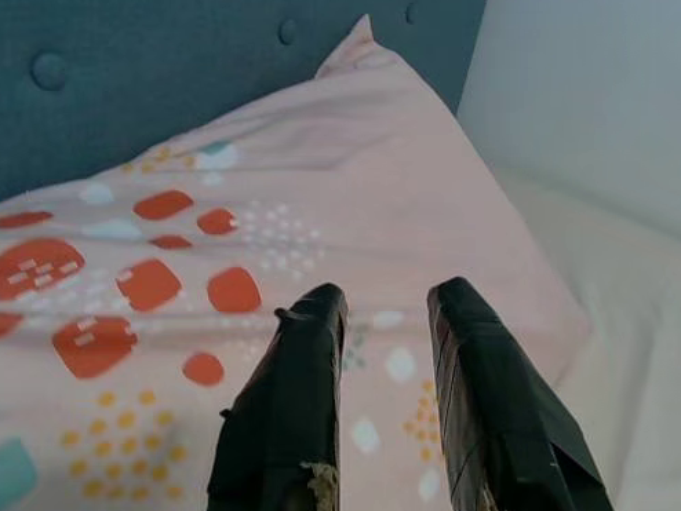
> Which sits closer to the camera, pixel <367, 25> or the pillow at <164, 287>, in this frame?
The pillow at <164, 287> is the nearer one.
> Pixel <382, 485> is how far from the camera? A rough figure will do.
Estimated at 32 centimeters.
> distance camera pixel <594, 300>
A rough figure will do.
About 66 centimeters.
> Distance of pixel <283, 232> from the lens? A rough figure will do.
It's roughly 35 centimeters from the lens.
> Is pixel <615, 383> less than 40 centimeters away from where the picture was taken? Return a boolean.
false
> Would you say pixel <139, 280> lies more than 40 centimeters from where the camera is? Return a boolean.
false
